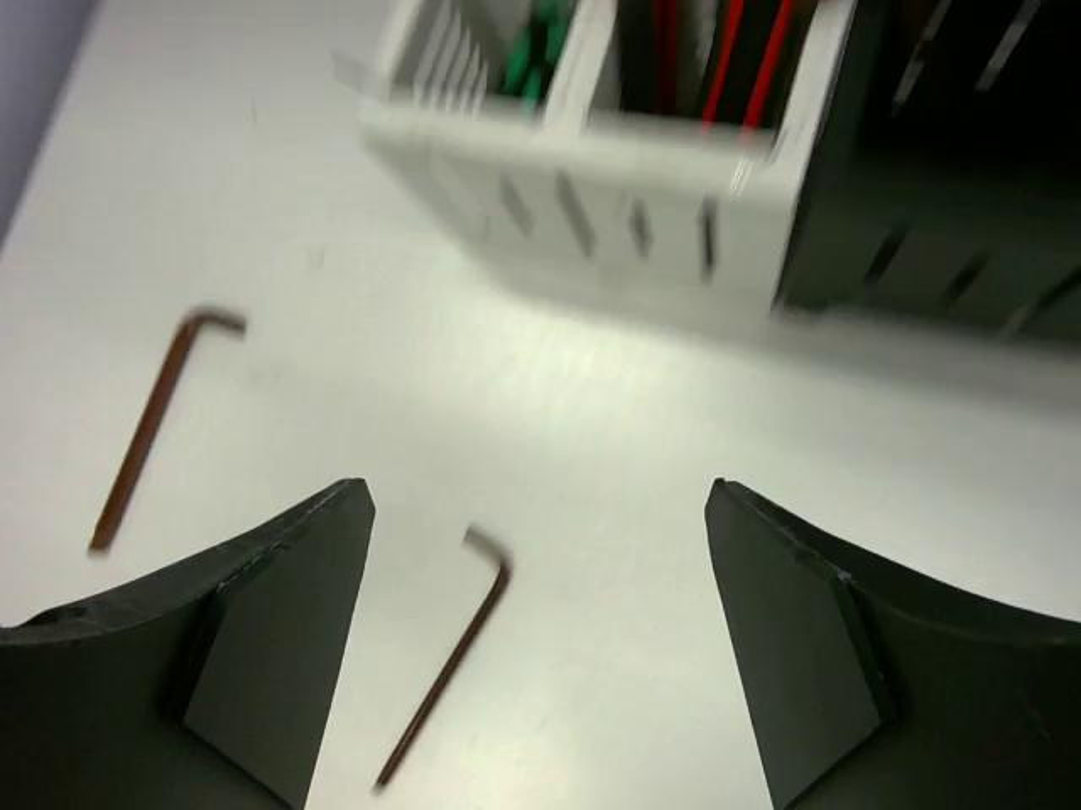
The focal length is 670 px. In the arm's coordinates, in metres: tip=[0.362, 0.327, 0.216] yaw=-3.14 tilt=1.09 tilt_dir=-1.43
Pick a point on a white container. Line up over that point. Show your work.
White container: pixel (575, 186)
Spot straight below the gripper: (646, 526)
Offset right in the image ≈ -0.012 m
Offset up in the image ≈ 0.137 m
Image right, in the arm's axes = (cos(yaw), sin(yaw)) = (cos(-3.14), sin(-3.14)) = (-1.000, -0.002)
Image up, in the arm's axes = (-sin(yaw), cos(yaw)) = (0.002, -1.000)
Move = offset right * image right + offset up * image up = -0.012 * (-1.000, -0.002) + 0.137 * (0.002, -1.000) = (0.012, -0.137) m
Goal = tip + move = (0.362, 0.327) + (0.012, -0.137) = (0.374, 0.190) m
Length of the move = sqrt(0.012^2 + (-0.137)^2) = 0.138 m
Already lined up (within 0.02 m)? 0.138 >= 0.02, so no
